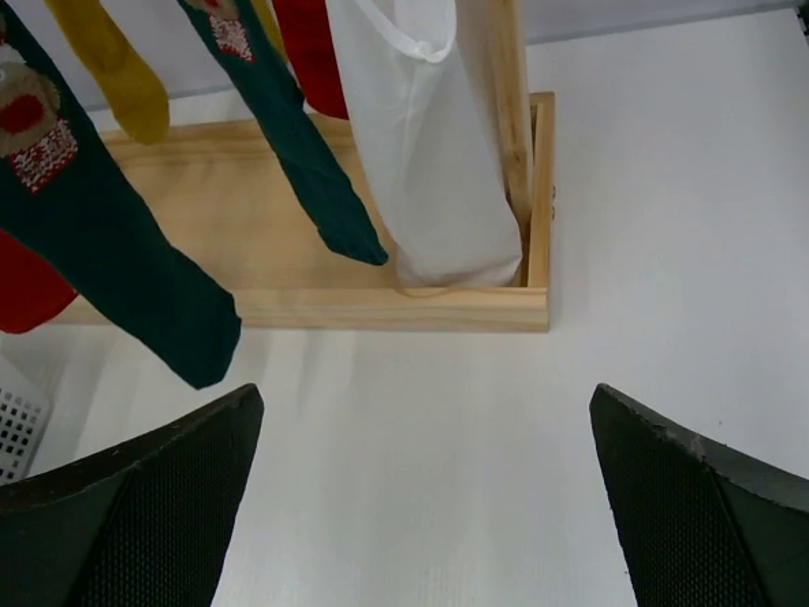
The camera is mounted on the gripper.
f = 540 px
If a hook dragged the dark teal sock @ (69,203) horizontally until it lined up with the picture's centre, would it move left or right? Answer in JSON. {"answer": "right"}
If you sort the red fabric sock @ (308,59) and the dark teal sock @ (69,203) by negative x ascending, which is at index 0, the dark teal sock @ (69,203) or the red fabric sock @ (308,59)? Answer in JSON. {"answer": "the red fabric sock"}
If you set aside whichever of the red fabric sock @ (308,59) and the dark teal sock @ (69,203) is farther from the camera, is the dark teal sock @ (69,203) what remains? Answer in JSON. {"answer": "yes"}
